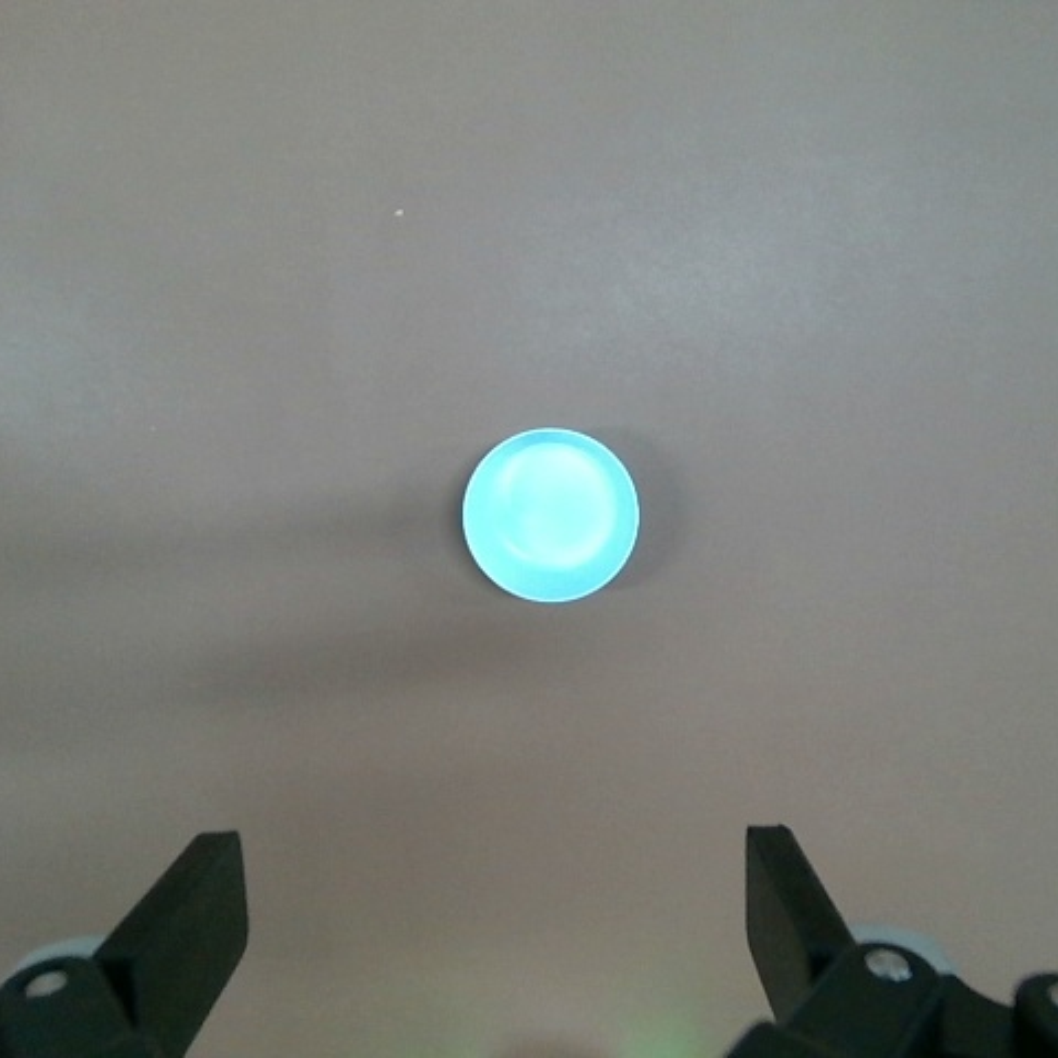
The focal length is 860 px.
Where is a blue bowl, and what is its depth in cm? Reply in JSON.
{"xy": [549, 501], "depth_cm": 61.6}
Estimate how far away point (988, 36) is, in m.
0.55
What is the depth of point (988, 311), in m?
0.58
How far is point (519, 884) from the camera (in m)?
0.68
